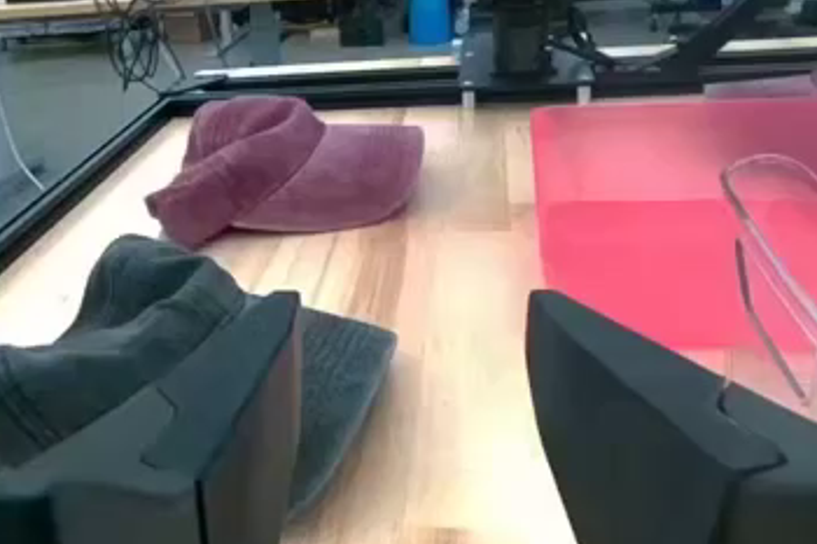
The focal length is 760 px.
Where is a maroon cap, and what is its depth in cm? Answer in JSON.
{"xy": [288, 171], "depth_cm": 53.1}
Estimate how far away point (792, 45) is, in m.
0.729
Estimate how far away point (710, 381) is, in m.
0.075
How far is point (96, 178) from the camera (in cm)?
64.9
